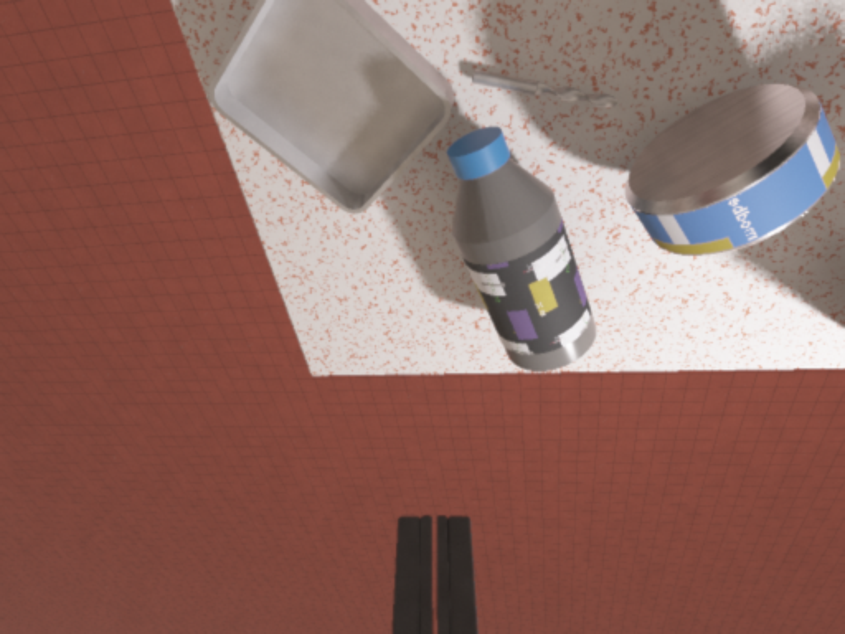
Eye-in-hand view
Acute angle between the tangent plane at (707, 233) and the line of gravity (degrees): 65
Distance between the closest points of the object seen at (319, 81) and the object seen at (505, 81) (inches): 0.4
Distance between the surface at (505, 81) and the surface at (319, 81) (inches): 3.9
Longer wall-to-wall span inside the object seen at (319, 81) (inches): 3.9
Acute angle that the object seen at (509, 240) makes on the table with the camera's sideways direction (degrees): 66
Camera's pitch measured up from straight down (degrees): 40
